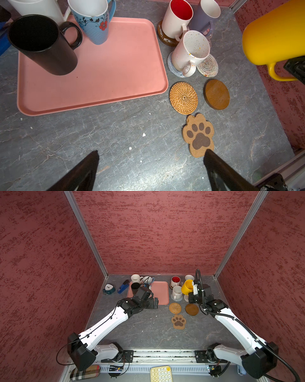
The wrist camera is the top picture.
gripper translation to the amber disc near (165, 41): Right: 2.2 inches; up: 2.9 inches; forward: 14.8 inches.
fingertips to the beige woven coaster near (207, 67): 16.8 inches.
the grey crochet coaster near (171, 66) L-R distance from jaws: Right: 3.0 inches.
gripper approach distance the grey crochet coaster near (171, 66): 12.7 inches.
